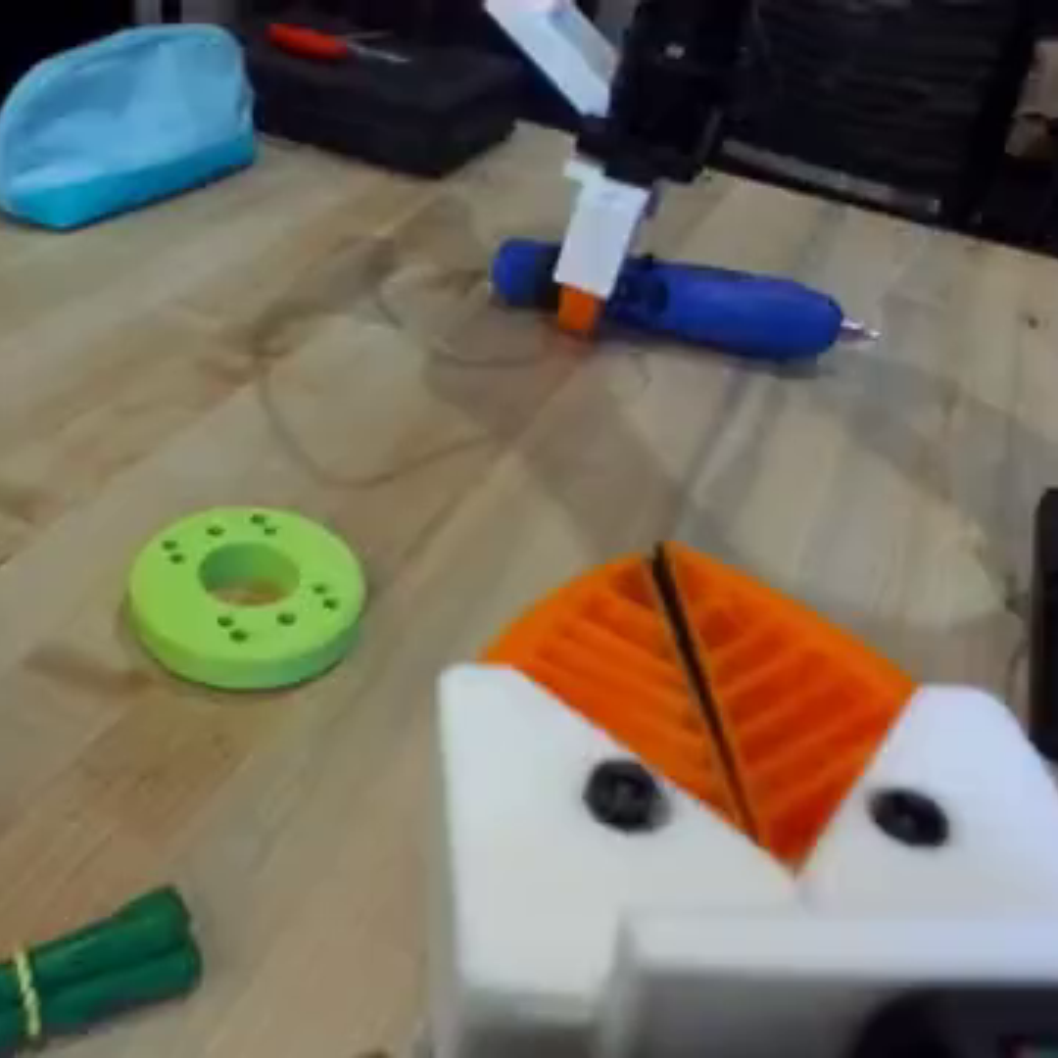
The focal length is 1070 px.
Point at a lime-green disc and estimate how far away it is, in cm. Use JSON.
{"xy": [248, 592], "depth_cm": 41.9}
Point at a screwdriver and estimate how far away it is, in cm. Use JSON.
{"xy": [762, 318], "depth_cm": 60.1}
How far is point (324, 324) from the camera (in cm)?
61.4
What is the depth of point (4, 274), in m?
0.623
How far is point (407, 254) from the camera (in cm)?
70.7
